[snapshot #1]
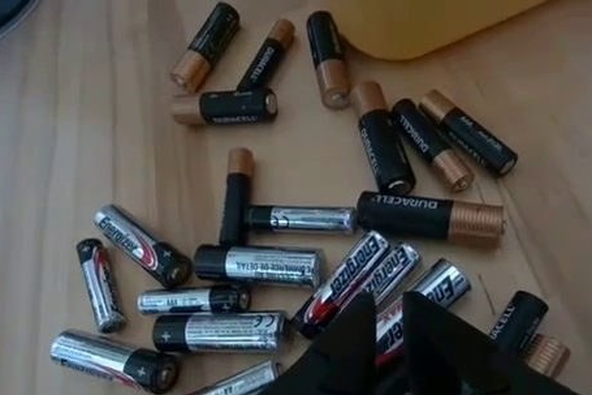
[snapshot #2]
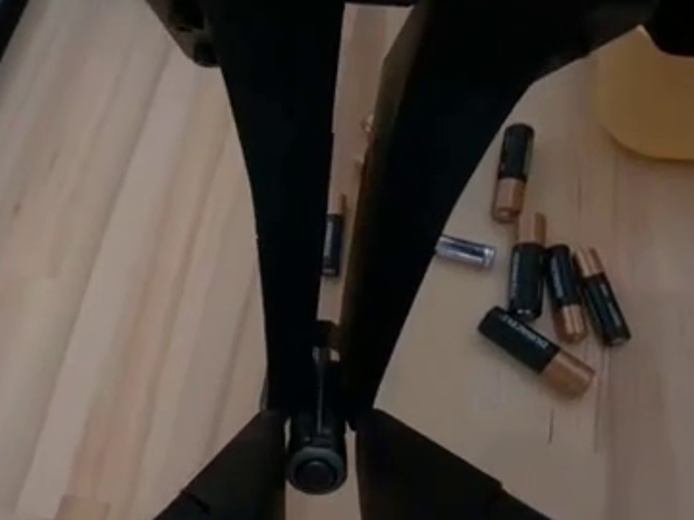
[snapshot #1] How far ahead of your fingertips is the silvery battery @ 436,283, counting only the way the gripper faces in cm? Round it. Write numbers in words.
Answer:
Two centimetres.
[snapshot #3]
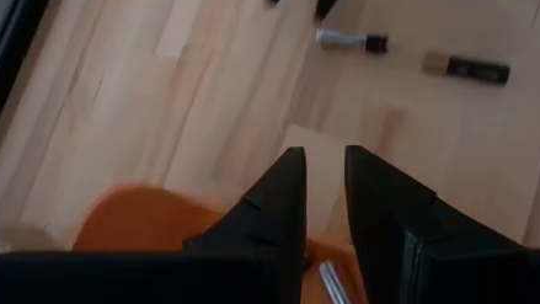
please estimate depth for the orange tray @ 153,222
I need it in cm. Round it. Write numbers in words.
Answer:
Twenty-one centimetres.
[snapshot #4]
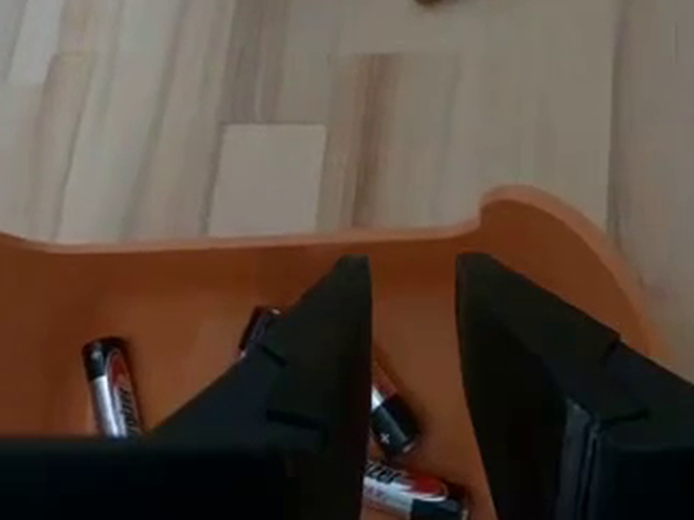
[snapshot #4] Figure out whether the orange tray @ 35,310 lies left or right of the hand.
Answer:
Left.
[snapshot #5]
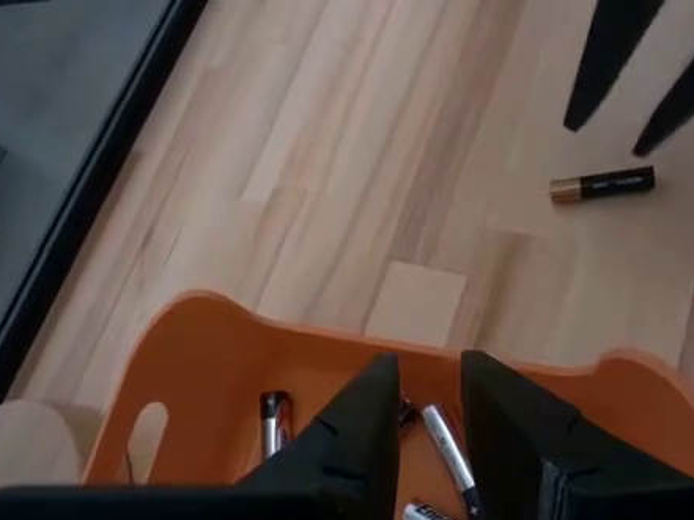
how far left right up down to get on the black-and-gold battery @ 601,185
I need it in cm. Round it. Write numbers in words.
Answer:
Right by nine centimetres, then up by two centimetres.
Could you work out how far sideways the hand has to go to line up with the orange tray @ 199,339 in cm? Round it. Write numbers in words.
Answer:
Left by nine centimetres.
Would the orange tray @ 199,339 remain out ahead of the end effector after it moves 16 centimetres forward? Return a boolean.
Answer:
False
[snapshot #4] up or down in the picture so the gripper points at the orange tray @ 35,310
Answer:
Down.
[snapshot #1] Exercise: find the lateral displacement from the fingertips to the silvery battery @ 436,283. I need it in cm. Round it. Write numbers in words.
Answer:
Right by two centimetres.
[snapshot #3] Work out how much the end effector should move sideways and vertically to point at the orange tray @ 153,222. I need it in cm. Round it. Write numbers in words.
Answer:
Left by eight centimetres, then down by eight centimetres.
